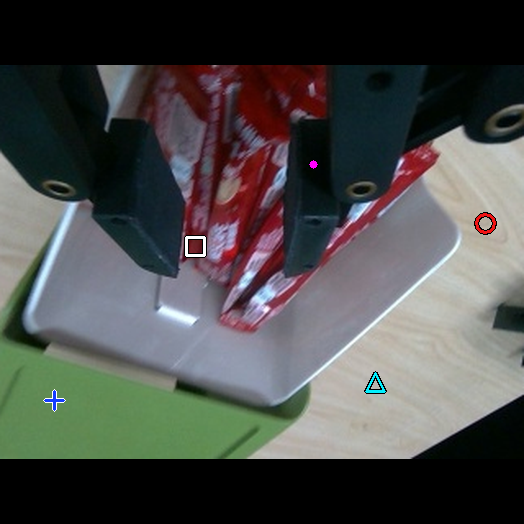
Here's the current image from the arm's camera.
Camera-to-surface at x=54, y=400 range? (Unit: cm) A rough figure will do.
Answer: 16 centimetres
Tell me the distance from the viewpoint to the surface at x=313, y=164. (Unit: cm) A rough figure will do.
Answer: 8 centimetres
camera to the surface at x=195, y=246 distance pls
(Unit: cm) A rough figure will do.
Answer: 20 centimetres
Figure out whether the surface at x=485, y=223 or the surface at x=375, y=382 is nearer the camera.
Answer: the surface at x=485, y=223
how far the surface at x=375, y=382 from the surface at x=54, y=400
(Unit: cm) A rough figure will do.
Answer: 34 centimetres
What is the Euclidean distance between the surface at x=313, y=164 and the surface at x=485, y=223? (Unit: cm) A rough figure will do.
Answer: 26 centimetres
